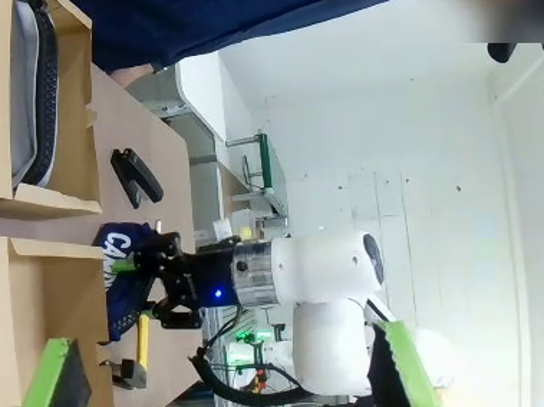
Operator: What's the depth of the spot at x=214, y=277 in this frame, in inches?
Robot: 24.8 inches
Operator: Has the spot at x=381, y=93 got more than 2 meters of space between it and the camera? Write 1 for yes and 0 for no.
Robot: 1
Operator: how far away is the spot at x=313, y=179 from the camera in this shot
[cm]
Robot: 381.3 centimeters
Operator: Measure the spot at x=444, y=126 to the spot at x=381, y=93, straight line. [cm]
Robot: 53.8 centimeters
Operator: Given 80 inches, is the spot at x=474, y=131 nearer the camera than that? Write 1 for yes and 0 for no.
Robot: 0
